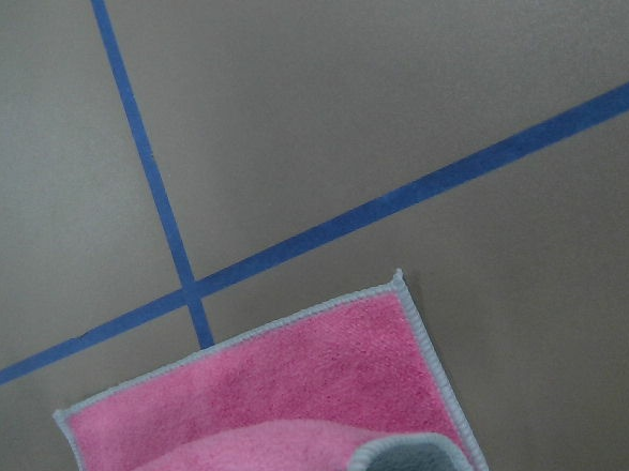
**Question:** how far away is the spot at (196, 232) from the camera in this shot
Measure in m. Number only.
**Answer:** 0.280

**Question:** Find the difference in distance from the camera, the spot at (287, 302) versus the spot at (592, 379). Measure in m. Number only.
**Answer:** 0.059

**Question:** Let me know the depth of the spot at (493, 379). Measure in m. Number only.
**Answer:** 0.212

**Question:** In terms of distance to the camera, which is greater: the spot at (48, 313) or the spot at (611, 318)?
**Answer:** spot at (48, 313)

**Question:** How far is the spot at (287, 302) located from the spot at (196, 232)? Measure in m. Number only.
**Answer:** 0.069

